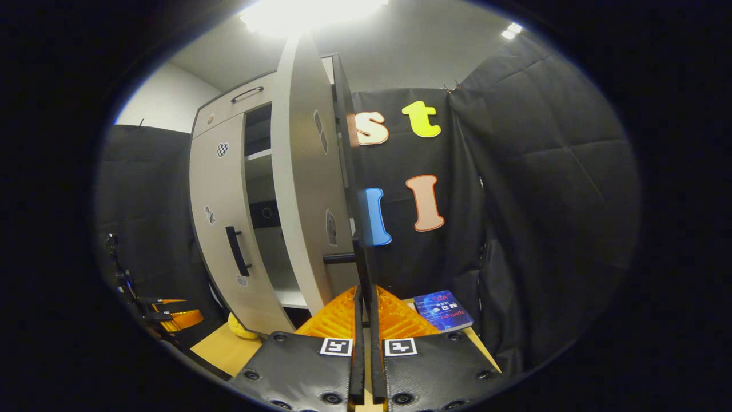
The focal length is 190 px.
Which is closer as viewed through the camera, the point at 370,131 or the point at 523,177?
the point at 523,177

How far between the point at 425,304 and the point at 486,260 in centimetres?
44.6

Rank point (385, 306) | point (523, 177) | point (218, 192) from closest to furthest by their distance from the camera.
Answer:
point (385, 306) < point (218, 192) < point (523, 177)

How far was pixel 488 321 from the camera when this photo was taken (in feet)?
2.206

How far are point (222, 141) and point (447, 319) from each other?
947 millimetres

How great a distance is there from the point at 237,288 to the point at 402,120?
110.0 cm

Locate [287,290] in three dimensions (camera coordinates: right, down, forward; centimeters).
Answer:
(-26.1, 29.9, 50.7)

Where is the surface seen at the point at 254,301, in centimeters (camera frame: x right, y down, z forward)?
(-33.0, 30.3, 39.4)

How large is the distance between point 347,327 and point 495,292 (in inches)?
39.00

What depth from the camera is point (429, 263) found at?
35.90 inches

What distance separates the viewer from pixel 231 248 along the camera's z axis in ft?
1.117

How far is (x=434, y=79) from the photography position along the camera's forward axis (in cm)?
85.3

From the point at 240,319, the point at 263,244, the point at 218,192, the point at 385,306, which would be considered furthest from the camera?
the point at 263,244

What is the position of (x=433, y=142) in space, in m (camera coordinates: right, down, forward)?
(0.350, -0.409, 0.872)

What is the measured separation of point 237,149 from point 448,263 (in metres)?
1.089

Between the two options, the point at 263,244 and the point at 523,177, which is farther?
the point at 263,244

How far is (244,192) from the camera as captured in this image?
35.6 cm

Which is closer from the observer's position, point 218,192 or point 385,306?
point 385,306

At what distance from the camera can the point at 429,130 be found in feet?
2.849

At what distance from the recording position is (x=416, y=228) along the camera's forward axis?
88.9 cm

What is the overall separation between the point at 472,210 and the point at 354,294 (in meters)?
0.911

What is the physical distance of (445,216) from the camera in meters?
0.893

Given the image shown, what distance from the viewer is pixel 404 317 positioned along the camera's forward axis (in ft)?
0.275
